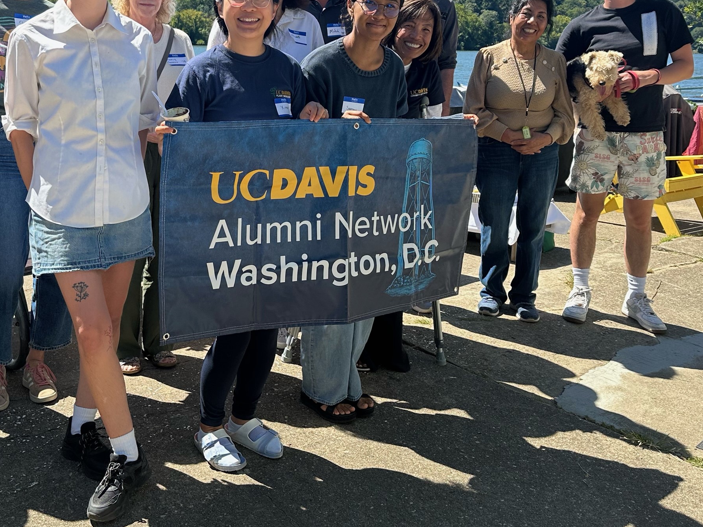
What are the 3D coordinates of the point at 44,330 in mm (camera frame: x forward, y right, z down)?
(3764, -1575, 349)

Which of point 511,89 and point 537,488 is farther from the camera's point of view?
point 511,89

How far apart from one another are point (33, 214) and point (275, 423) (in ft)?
5.09

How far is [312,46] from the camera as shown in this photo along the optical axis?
13.9ft

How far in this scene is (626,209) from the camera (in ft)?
17.5

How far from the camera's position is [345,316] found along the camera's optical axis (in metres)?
3.40

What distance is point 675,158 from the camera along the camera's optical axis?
8049mm

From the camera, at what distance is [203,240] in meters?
2.98

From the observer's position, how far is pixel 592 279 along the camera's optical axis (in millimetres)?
6338

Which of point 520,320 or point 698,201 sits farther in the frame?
point 698,201

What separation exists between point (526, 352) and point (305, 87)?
2284 millimetres

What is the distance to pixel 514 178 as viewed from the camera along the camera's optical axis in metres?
5.10

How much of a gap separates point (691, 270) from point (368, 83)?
4.12 metres

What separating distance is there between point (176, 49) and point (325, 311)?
5.58ft

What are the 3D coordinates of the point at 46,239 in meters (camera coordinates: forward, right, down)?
(2.68, -1.13, -0.09)

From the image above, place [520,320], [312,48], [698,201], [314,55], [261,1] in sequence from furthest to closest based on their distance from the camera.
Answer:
[698,201] > [520,320] > [312,48] > [314,55] > [261,1]

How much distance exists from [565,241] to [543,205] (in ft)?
8.87

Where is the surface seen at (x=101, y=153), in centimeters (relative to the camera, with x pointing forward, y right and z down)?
(268, -92, -40)

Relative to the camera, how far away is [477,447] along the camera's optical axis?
3586 mm

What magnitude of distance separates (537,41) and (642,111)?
836 millimetres

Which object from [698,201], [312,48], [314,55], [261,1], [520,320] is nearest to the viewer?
[261,1]

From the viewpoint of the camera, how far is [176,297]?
294 cm

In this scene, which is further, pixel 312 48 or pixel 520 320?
pixel 520 320
